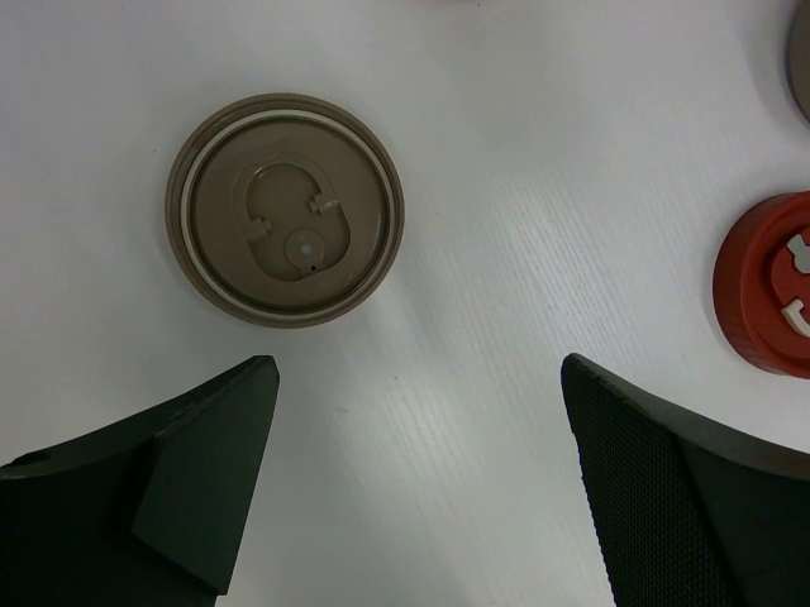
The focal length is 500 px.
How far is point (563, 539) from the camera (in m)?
0.293
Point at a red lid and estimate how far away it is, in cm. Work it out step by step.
Position in the image: (763, 259)
Edges: (761, 202), (761, 368)
Apparent size = 368 - 202 = 166 px
True size ≈ 10.0 cm
Distance = focal length × true size / apparent size = 500 × 10.0 / 166 = 30.1 cm
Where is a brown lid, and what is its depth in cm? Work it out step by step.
Position in the image: (285, 190)
Edges: (167, 210), (403, 210)
Apparent size = 403 - 167 = 236 px
True size ≈ 11.8 cm
Distance = focal length × true size / apparent size = 500 × 11.8 / 236 = 25.0 cm
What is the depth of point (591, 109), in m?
0.283
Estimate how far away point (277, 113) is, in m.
0.249
